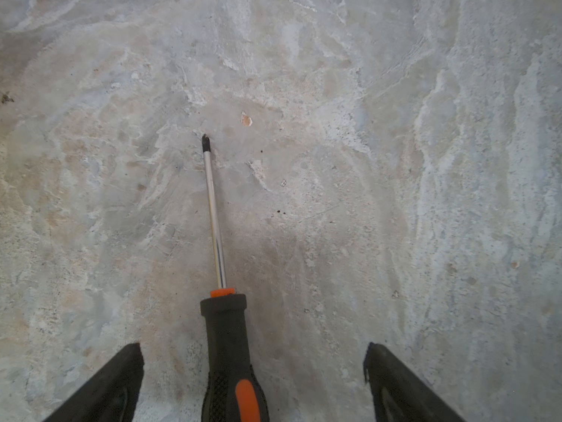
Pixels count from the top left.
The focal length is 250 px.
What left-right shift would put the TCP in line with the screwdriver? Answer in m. left: 0.008 metres
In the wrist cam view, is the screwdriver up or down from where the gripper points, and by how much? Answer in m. down: 0.032 metres
